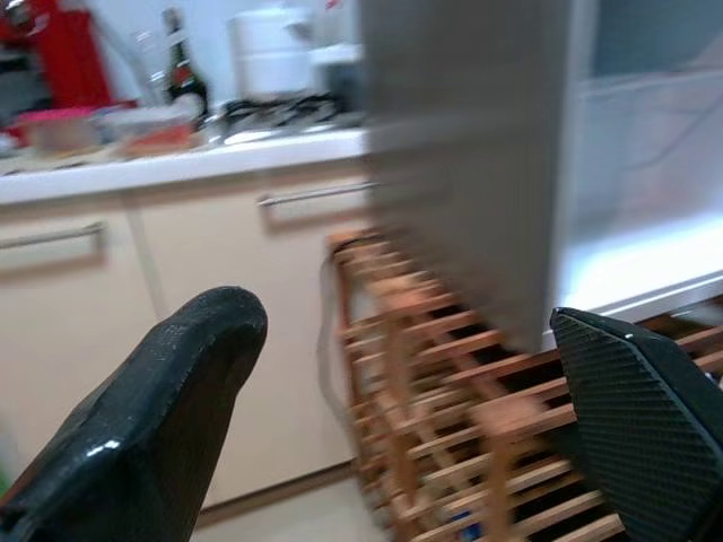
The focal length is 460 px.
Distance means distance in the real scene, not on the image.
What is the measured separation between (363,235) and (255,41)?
19.08 inches

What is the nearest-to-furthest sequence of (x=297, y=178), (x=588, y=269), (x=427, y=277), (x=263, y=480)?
(x=588, y=269)
(x=427, y=277)
(x=297, y=178)
(x=263, y=480)

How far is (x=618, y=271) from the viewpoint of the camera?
1.606 ft

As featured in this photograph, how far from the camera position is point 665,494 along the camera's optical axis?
6.6 cm

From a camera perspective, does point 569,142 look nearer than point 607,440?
No

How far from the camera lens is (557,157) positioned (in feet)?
1.130

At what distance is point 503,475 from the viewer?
1.241 ft

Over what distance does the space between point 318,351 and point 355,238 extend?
0.786 ft

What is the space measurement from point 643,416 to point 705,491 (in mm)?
12

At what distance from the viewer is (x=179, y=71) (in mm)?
992

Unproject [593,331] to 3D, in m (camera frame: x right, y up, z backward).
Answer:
(0.043, -0.011, -0.086)

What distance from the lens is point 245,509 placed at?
0.993 meters

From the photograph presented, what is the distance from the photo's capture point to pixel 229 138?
722 mm

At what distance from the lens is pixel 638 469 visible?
0.234ft

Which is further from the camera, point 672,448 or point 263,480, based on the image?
point 263,480

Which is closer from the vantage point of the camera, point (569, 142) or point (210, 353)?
point (210, 353)

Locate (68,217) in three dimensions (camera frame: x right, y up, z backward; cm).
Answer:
(-41.5, 7.5, -64.0)

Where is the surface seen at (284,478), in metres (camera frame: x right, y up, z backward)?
(-0.166, -0.433, -0.954)

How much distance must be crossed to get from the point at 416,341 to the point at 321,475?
0.665m

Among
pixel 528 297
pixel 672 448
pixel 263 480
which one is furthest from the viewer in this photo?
pixel 263 480

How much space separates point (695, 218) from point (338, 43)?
760 millimetres

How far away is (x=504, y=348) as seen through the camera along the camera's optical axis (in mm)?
452
